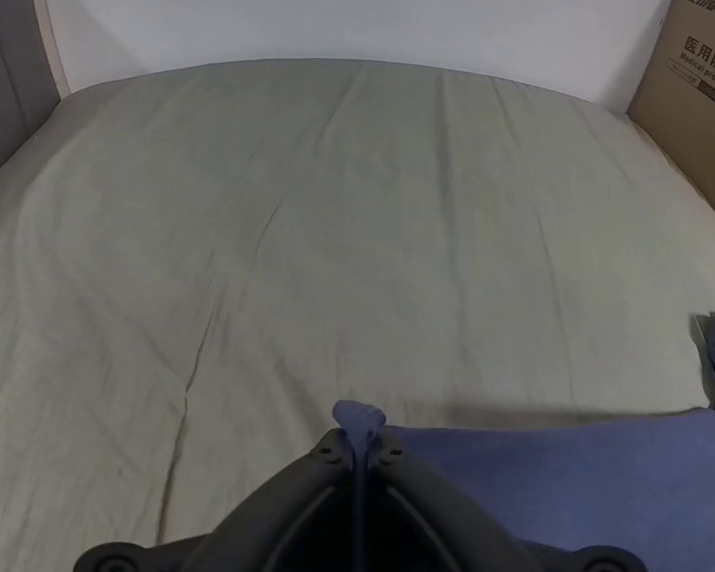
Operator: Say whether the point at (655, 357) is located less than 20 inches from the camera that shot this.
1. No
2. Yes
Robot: 2. Yes
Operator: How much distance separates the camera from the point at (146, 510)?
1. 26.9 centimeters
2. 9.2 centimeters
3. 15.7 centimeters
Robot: 3. 15.7 centimeters
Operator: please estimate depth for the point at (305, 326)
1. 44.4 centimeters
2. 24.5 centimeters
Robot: 2. 24.5 centimeters
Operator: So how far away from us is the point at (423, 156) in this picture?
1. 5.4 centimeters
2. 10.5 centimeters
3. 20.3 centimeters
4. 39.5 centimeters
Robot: 4. 39.5 centimeters
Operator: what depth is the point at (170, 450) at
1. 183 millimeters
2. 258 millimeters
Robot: 1. 183 millimeters
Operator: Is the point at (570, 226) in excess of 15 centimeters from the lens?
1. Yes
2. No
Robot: 1. Yes
